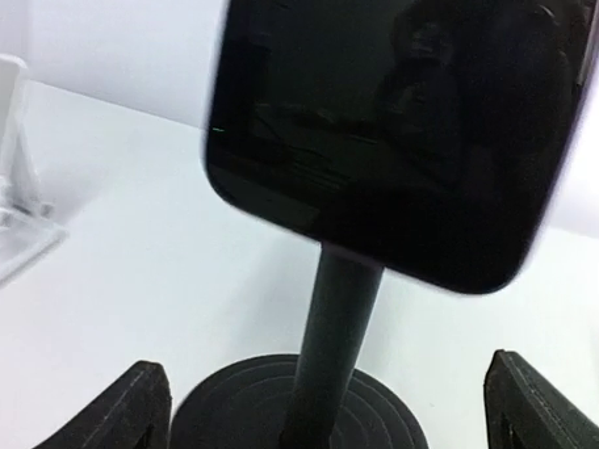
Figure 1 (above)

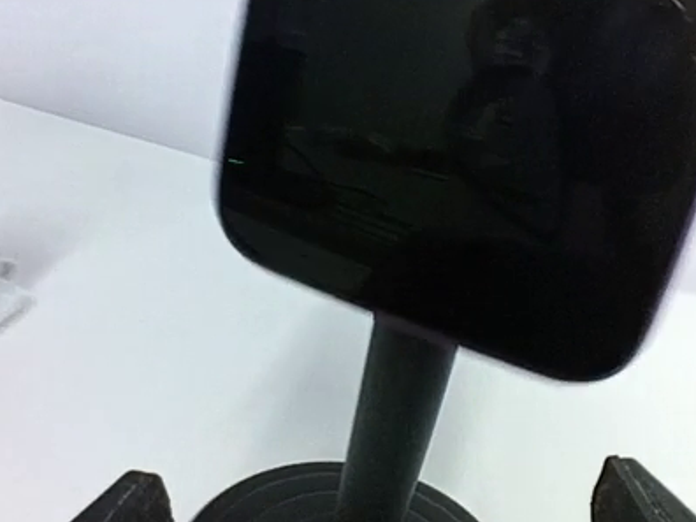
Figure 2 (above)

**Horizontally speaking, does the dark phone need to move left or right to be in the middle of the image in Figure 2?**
Left.

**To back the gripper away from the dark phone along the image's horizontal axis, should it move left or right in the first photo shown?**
Left.

